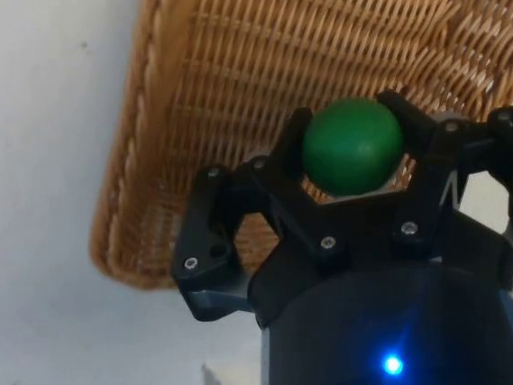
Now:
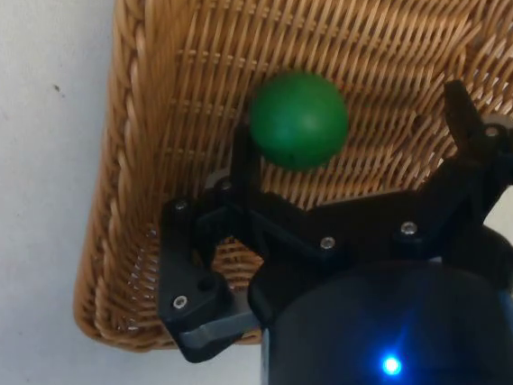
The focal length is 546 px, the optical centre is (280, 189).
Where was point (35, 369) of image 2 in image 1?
[43, 318]
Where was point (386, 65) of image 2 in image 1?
[376, 36]
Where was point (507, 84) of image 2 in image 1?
[481, 56]
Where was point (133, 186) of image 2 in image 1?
[148, 130]
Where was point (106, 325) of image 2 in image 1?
[117, 260]
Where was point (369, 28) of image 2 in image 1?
[361, 1]
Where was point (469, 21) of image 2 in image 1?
[450, 0]
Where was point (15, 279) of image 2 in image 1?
[31, 227]
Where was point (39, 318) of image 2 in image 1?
[50, 267]
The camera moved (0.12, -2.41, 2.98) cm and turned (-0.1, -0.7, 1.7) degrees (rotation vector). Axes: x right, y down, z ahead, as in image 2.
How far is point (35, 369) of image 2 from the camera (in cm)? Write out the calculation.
Same point in image 1: (43, 318)
Lens distortion: small
Corrected for the turn = (43, 318) rotated by (0.1, 0.7, -1.7) degrees = (55, 323)
Disparity in y = 323 - 369 = -46 px
Pixels from centre = 323 - 189 = 134 px
Depth = (focal length × move down - pixels from centre × move ahead) / disparity = (546 × (-2.41) - 134 × 2.98) / (-46) = (-1315.86 - 399.32) / (-46) = -1715.18 / (-46) = 37.3 cm
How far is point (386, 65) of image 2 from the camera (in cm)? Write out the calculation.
Same point in image 1: (376, 36)
Lens distortion: small
Corrected for the turn = (376, 36) rotated by (0.1, 0.7, -1.7) degrees = (378, 32)
Disparity in y = 32 - 65 = -33 px
Pixels from centre = 32 - 189 = -157 px
Depth = (focal length × move down - pixels from centre × move ahead) / disparity = (546 × (-2.41) - (-157) × 2.98) / (-33) = (-1315.86 - (-467.86)) / (-33) = -848 / (-33) = 25.7 cm
